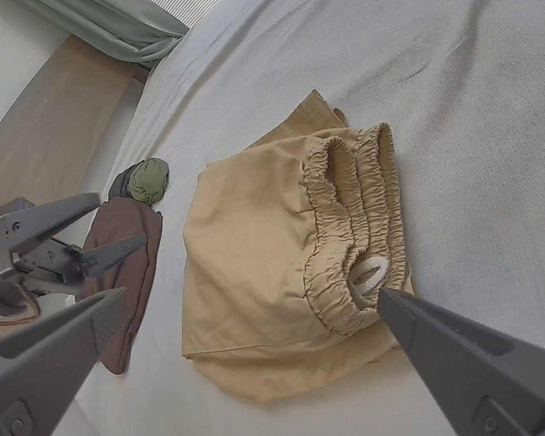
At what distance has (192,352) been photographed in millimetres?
263

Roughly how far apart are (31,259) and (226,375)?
190 mm

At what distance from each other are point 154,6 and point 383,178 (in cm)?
135.5

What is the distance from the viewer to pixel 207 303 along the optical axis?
252 millimetres

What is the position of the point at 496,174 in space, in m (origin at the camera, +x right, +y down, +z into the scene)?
(0.150, -0.021, 0.151)

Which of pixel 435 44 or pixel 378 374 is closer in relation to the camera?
pixel 378 374

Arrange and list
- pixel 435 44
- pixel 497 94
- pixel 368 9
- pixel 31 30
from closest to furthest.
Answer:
1. pixel 497 94
2. pixel 435 44
3. pixel 368 9
4. pixel 31 30

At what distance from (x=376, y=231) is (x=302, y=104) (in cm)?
15.0

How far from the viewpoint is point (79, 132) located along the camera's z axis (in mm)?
914

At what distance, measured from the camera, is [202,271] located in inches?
9.58

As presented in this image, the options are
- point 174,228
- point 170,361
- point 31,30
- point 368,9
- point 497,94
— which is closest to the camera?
point 497,94

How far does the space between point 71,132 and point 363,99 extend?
1132mm

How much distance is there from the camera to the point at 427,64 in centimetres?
20.2

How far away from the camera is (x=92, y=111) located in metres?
0.968

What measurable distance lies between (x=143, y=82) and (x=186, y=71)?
754 mm

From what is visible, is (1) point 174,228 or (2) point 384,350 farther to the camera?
(1) point 174,228

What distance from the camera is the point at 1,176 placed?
67.0cm

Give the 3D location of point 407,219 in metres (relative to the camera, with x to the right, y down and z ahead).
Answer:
(0.099, 0.004, 0.192)

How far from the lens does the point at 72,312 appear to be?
69 mm

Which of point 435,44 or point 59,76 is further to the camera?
point 59,76

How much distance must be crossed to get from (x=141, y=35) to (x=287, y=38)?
1.058m

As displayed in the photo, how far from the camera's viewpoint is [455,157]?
0.571 ft

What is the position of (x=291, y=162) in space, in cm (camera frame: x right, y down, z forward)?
(1.8, -4.9, 24.0)
